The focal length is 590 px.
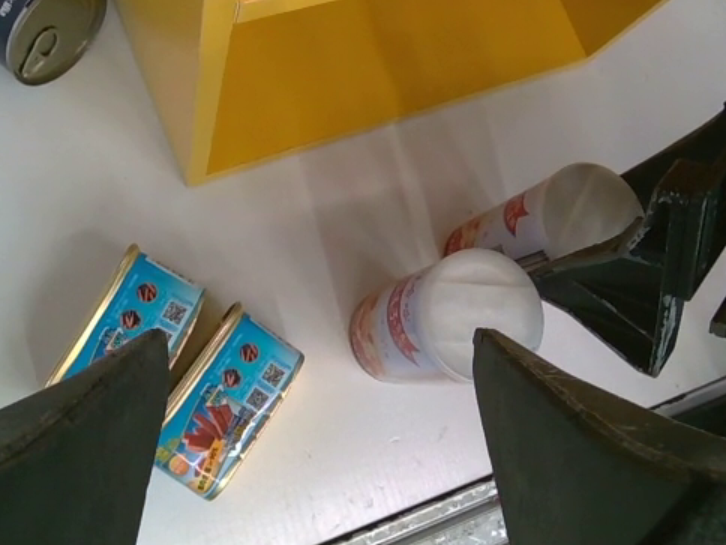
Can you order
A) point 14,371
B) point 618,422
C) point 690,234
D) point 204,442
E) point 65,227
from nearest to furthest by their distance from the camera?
point 618,422, point 690,234, point 204,442, point 14,371, point 65,227

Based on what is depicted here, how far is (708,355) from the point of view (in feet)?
1.565

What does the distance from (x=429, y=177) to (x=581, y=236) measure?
14.3 cm

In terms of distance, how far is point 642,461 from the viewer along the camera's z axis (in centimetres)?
7.3

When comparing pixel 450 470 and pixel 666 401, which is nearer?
pixel 450 470

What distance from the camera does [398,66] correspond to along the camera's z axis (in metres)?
0.428

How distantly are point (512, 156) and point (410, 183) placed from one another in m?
0.090

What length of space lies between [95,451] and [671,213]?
0.660ft

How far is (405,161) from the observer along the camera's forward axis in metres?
0.425

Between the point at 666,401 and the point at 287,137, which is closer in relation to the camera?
the point at 287,137

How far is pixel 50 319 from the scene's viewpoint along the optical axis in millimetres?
331

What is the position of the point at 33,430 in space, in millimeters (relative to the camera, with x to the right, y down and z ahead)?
(-49, 23, 83)

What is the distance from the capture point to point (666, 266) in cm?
22.9

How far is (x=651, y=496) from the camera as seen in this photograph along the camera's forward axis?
0.071 m

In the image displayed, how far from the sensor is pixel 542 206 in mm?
309

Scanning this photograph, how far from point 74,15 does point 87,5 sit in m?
0.011

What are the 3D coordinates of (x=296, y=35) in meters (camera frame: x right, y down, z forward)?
(-0.047, -0.166, 0.407)

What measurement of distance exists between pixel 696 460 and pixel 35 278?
13.81 inches

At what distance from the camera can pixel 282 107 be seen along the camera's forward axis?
39.4 centimetres

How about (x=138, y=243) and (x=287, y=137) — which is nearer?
(x=138, y=243)

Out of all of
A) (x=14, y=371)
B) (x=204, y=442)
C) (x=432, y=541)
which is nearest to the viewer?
(x=204, y=442)

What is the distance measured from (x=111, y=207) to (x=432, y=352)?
8.59 inches

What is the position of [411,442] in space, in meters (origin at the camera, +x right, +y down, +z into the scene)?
(0.032, 0.112, 0.387)
